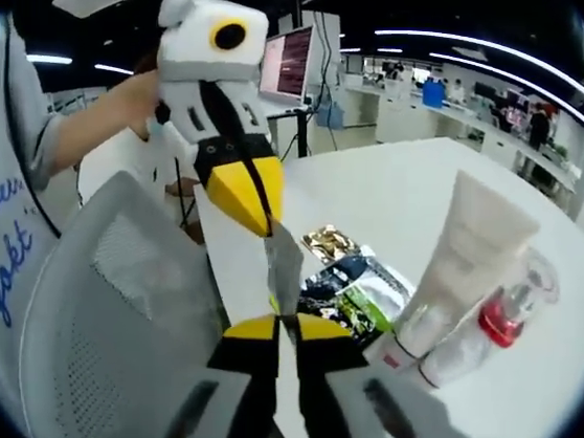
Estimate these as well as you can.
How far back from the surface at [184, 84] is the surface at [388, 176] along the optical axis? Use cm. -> 36.2 centimeters
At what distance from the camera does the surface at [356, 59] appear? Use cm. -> 418.3 centimeters
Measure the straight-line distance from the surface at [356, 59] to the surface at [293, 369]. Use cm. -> 591.5 centimeters
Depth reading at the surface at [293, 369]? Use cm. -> 17.7 centimeters
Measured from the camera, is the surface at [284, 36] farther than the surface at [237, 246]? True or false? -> True
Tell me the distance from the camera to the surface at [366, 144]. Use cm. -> 281.5 centimeters
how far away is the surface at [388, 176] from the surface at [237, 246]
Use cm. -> 38.3 centimeters
